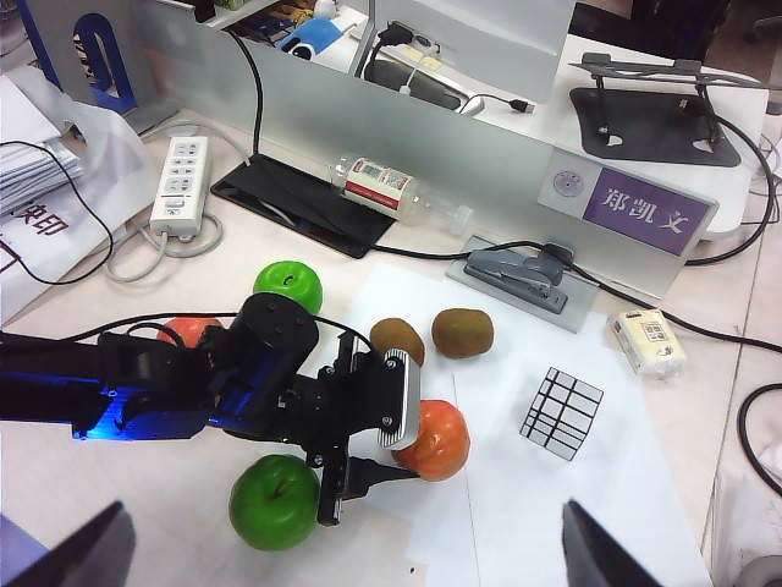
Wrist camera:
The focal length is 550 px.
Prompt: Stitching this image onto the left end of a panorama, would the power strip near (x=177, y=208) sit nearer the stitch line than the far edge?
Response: no

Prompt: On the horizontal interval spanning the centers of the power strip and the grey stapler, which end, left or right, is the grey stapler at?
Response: right

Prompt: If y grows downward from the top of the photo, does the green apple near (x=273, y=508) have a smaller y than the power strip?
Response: no

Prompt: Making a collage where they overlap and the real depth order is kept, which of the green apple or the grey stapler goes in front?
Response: the green apple

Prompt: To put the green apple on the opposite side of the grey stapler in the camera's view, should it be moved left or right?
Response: right

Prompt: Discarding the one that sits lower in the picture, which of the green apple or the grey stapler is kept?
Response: the grey stapler

